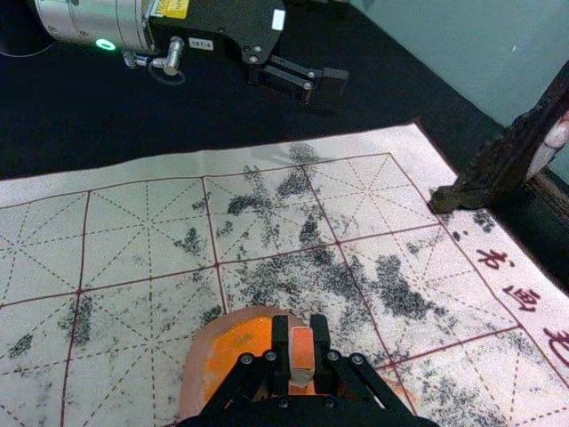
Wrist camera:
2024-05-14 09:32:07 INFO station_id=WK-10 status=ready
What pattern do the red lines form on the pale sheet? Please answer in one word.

Grid

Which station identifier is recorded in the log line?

The recorded station identifier is WK-10.

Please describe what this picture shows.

A gripper is positioned over a round item with an orange interior on a stained, grid-marked sheet, with another robotic arm visible at the top and a dark carved-looking object at the right.

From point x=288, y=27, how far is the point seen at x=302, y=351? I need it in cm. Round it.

58

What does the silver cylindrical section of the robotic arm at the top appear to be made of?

It appears to be made of metal.

